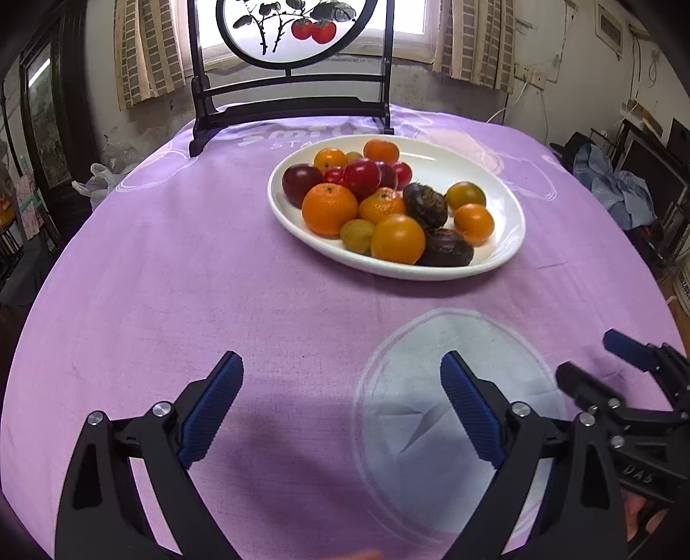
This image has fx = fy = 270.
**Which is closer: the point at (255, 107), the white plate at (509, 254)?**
The white plate at (509, 254), I think.

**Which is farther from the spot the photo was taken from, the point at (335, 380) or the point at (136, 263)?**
The point at (136, 263), it's more distant.

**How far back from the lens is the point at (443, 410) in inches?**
Estimated at 5.4in.

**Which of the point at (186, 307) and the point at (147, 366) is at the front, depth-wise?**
Should be the point at (147, 366).

